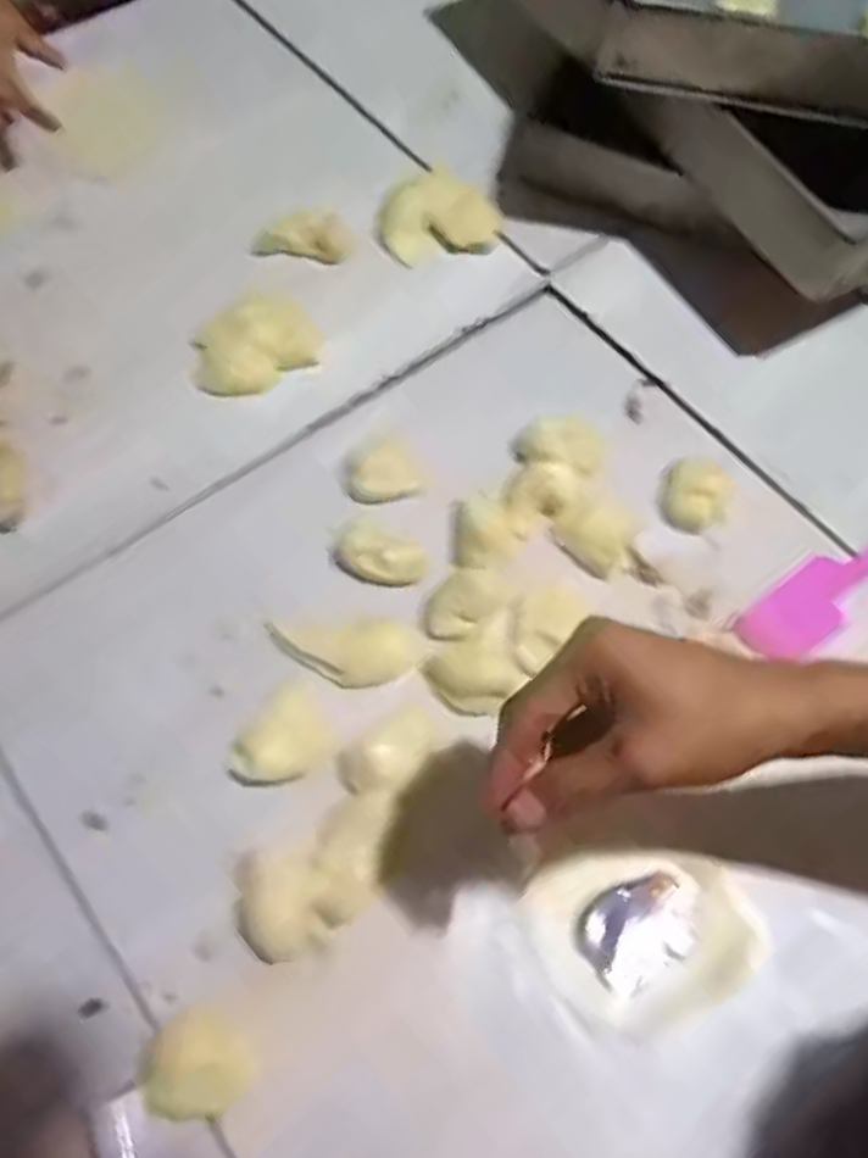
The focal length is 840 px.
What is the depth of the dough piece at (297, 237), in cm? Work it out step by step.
Opposite edges: (260, 234), (354, 246)
True size ≈ 7.1 cm
Size in the image = √((354 − 260)² + (246 − 234)²) = 95 px
Depth = focal length × true size ÷ size in the image = 840 × 7.1 ÷ 95 = 62.8 cm
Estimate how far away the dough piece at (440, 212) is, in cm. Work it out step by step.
Opposite edges: (378, 217), (502, 218)
True size ≈ 9.5 cm
Size in the image = √((502 − 378)² + (218 − 217)²) = 124 px
Depth = focal length × true size ÷ size in the image = 840 × 9.5 ÷ 124 = 64.4 cm
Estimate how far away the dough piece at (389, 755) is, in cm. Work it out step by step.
Opposite edges: (343, 785), (434, 721)
True size ≈ 6.1 cm
Size in the image = √((434 − 343)² + (785 − 721)²) = 111 px
Depth = focal length × true size ÷ size in the image = 840 × 6.1 ÷ 111 = 46.2 cm
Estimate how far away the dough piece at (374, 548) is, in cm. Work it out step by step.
Opposite edges: (336, 536), (424, 577)
True size ≈ 6.1 cm
Size in the image = √((424 − 336)² + (577 − 536)²) = 97 px
Depth = focal length × true size ÷ size in the image = 840 × 6.1 ÷ 97 = 52.8 cm
